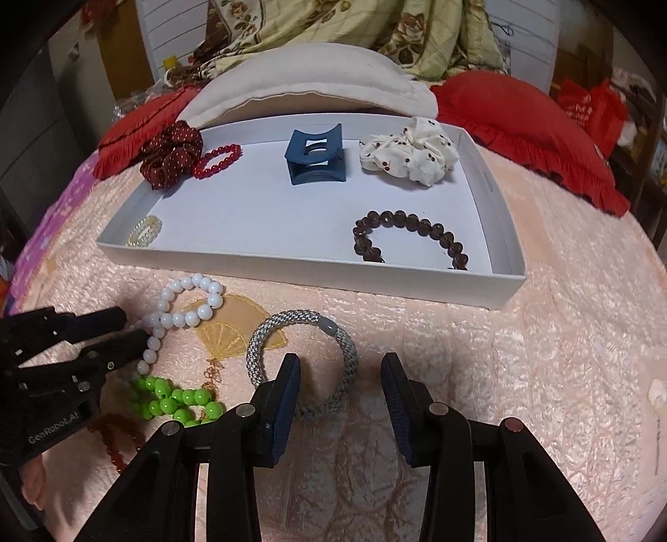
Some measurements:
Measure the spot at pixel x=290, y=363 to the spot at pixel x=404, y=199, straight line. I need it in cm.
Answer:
Around 15.4 cm
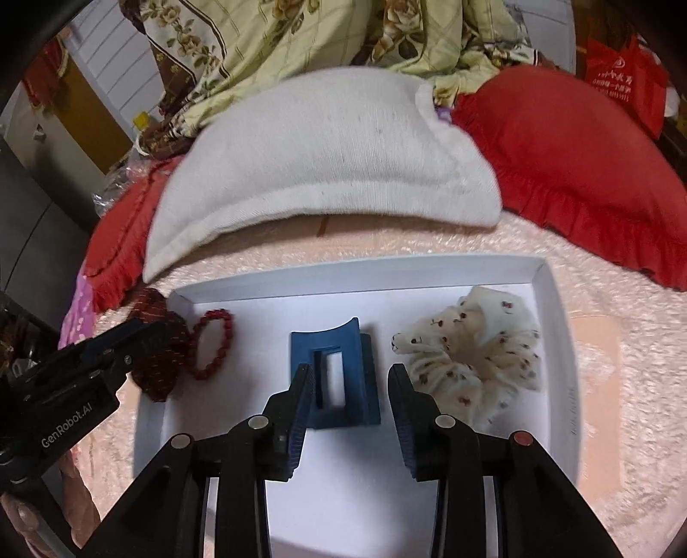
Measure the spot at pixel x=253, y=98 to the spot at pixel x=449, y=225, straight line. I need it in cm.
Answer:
Around 27.7 cm
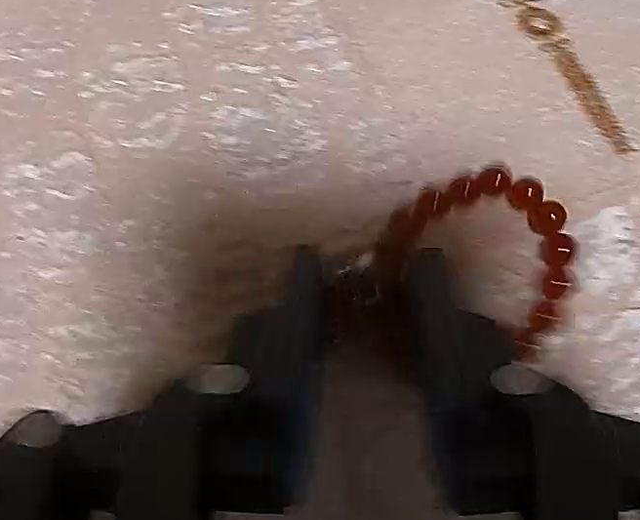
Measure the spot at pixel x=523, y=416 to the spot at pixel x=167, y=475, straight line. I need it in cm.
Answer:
Around 4.6 cm
